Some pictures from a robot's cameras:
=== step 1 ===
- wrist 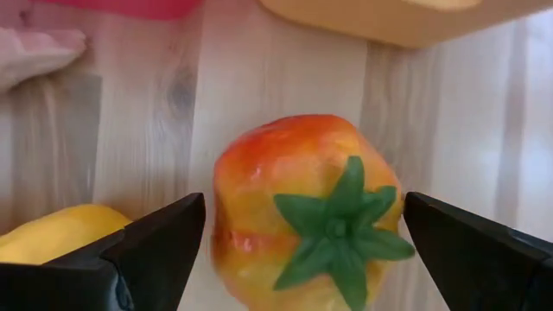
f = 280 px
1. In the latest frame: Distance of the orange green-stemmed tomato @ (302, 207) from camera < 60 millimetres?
no
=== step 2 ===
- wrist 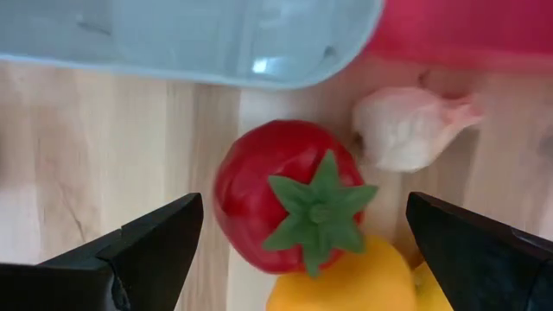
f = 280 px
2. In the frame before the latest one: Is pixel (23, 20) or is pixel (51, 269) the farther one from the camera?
pixel (23, 20)
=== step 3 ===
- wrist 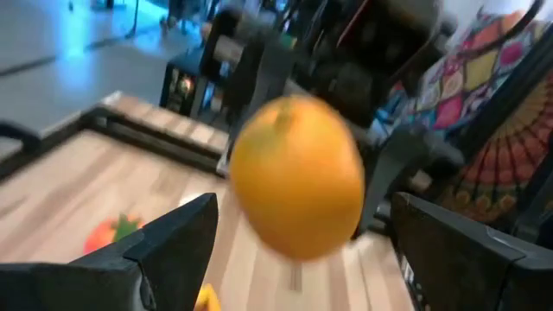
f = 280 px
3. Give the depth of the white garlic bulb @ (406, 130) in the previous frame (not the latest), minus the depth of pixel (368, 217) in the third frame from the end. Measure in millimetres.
22 millimetres
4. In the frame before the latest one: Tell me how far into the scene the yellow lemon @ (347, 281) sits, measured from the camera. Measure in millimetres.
roughly 125 millimetres
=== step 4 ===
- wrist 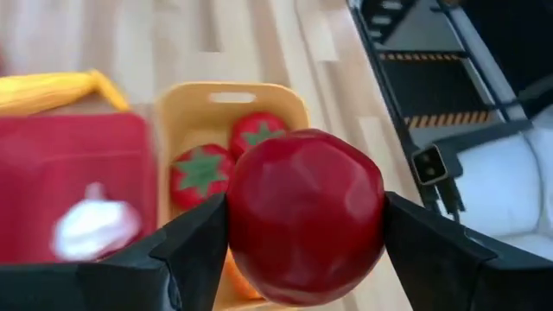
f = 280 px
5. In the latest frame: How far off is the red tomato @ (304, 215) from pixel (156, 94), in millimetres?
roughly 305 millimetres
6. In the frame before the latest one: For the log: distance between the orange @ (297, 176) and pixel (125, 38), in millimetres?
roughly 3869 millimetres
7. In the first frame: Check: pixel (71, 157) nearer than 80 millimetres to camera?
no
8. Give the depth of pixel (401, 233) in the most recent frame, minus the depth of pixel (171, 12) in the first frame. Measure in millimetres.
-40 millimetres
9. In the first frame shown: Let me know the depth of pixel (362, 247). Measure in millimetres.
roughly 93 millimetres
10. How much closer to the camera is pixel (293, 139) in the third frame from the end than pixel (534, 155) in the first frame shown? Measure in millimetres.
58 millimetres
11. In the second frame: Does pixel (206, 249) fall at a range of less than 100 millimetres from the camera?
no
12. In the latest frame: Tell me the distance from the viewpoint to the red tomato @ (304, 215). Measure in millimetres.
roughly 85 millimetres
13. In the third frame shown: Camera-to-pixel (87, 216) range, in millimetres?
roughly 415 millimetres
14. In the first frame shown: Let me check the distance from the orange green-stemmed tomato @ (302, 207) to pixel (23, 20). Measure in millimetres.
roughly 149 millimetres
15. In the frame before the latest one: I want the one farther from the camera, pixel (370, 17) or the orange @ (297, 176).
pixel (370, 17)
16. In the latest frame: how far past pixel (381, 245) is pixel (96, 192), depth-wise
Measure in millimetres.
roughly 178 millimetres
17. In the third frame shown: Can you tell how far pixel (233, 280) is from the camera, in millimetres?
roughly 425 millimetres
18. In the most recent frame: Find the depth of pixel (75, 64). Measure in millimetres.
roughly 323 millimetres
